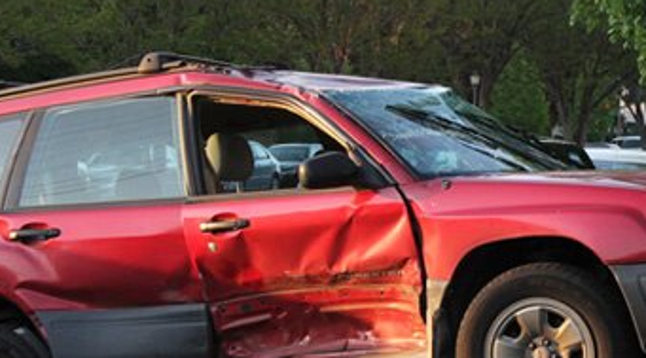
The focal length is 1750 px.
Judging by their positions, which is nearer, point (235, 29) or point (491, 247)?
point (491, 247)

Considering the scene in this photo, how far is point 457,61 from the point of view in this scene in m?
58.0

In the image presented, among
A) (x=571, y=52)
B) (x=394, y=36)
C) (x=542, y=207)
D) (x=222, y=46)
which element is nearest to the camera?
(x=542, y=207)

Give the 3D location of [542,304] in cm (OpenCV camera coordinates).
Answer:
(84, 48, 669)

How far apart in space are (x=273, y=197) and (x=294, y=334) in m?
0.58

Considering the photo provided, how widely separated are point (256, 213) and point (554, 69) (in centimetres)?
5538

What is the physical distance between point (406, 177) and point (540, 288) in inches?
31.6

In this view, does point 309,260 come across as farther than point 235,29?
No

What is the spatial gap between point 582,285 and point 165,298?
74.5 inches

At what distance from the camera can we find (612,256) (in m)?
6.56

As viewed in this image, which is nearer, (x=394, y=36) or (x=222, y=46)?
(x=222, y=46)

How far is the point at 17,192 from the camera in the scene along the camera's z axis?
8.11 m

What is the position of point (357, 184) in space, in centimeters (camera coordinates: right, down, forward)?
(14, 2, 720)

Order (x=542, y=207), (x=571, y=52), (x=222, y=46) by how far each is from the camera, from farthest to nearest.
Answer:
1. (x=571, y=52)
2. (x=222, y=46)
3. (x=542, y=207)

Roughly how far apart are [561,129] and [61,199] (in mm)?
60320

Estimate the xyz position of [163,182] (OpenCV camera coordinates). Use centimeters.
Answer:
(-70, 2, 772)

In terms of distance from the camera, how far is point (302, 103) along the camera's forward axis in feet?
24.7

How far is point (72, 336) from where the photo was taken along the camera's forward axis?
304 inches

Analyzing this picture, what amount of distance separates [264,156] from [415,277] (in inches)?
41.0

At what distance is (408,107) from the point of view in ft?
25.6

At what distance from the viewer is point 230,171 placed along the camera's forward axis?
774 centimetres

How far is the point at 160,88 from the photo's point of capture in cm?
781

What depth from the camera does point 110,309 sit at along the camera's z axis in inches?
302
